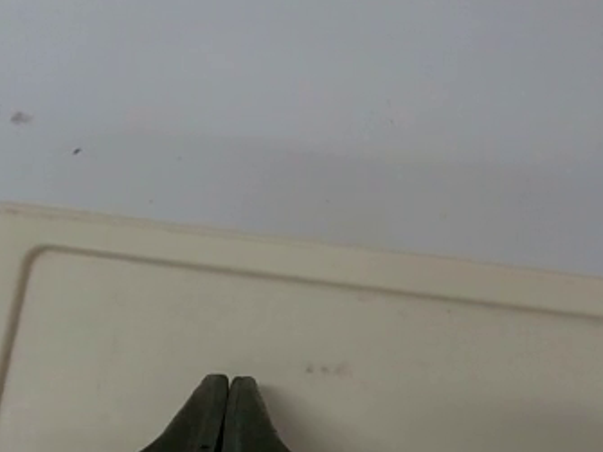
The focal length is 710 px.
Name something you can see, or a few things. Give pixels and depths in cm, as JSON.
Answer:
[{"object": "beige box", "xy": [386, 397], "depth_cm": 15.1}]

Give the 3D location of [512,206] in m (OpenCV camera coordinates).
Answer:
(0.125, -0.011, 0.431)

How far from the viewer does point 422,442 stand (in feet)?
0.484

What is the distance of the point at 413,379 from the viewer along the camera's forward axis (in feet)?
0.500

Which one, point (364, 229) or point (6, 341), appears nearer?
point (6, 341)

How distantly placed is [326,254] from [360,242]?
259 millimetres

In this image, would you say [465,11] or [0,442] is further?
[465,11]

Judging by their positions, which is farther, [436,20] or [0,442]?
[436,20]

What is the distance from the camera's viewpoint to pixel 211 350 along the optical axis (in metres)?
0.152

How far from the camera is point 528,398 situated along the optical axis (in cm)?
15.2

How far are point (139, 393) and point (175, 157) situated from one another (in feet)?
0.970

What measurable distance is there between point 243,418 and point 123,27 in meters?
0.396

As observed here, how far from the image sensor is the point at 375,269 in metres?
0.159

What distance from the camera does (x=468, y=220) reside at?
1.398 feet

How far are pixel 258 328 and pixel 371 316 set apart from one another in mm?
25

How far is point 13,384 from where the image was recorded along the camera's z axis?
0.145 meters

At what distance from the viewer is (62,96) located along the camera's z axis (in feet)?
1.444

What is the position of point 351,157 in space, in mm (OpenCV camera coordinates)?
(30, -40, 437)
